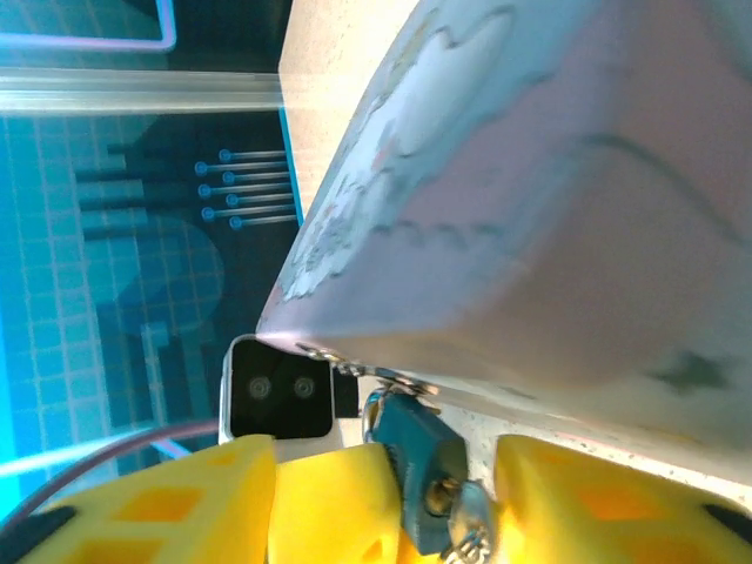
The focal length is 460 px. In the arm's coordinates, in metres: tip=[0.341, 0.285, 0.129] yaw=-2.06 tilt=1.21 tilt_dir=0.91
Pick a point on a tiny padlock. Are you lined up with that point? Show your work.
Tiny padlock: at (417, 465)
Going straight down, the gripper lands at: (401, 453)
Offset right in the image ≈ 0.005 m
Offset up in the image ≈ 0.001 m
Image right, in the arm's axes = (cos(yaw), sin(yaw)) = (cos(-2.06), sin(-2.06)) = (-0.470, -0.883)
Image up, in the arm's axes = (-sin(yaw), cos(yaw)) = (0.883, -0.470)
Move = offset right * image right + offset up * image up = 0.005 * (-0.470, -0.883) + 0.001 * (0.883, -0.470) = (-0.001, -0.005) m
Goal = tip + move = (0.341, 0.285) + (-0.001, -0.005) = (0.340, 0.280) m
Length of the move = sqrt((-0.001)^2 + (-0.005)^2) = 0.005 m
Lined up (within 0.02 m)? 0.005 < 0.02, so yes
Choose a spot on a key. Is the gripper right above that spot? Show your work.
Key: at (472, 526)
Going straight down, the gripper lands at: (401, 453)
Offset right in the image ≈ 0.018 m
Offset up in the image ≈ -0.005 m
Image right, in the arm's axes = (cos(yaw), sin(yaw)) = (cos(-2.06), sin(-2.06)) = (-0.470, -0.883)
Image up, in the arm's axes = (-sin(yaw), cos(yaw)) = (0.883, -0.470)
Move = offset right * image right + offset up * image up = 0.018 * (-0.470, -0.883) + (-0.005) * (0.883, -0.470) = (-0.013, -0.014) m
Goal = tip + move = (0.341, 0.285) + (-0.013, -0.014) = (0.328, 0.271) m
Length of the move = sqrt((-0.013)^2 + (-0.014)^2) = 0.019 m
Lined up (within 0.02 m)? 0.019 < 0.02, so yes
